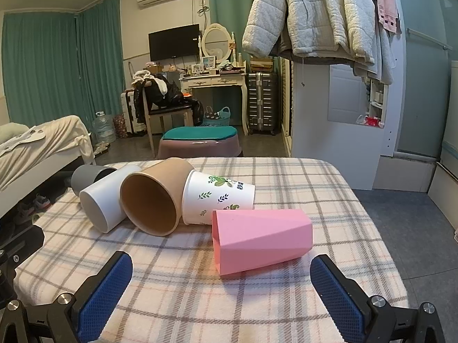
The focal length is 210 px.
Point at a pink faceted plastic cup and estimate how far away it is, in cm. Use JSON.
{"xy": [262, 240], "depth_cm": 18.4}
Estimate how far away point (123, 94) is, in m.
2.44
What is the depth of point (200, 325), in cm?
16.1
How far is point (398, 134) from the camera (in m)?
1.01
